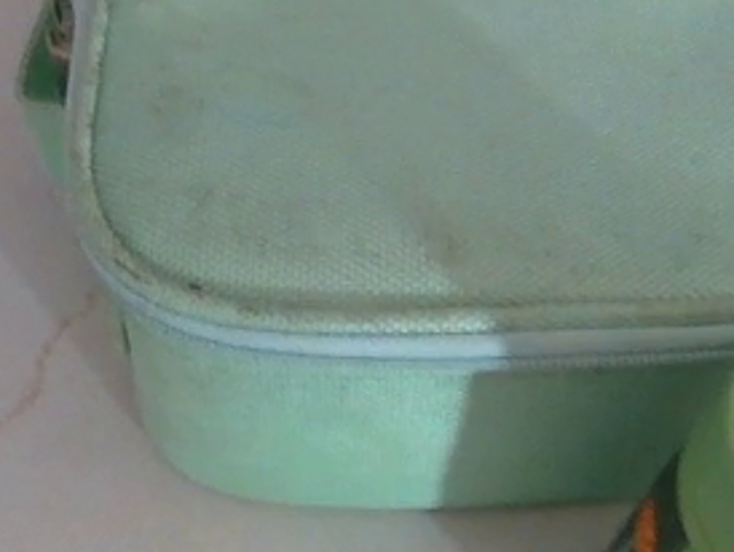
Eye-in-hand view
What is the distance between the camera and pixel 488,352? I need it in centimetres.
18.8 centimetres
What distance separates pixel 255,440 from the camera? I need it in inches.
8.9 inches
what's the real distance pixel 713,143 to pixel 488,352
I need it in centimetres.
6.8 centimetres
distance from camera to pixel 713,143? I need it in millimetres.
212 millimetres
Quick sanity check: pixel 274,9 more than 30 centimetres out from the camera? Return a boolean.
false
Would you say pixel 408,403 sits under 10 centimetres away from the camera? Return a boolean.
false
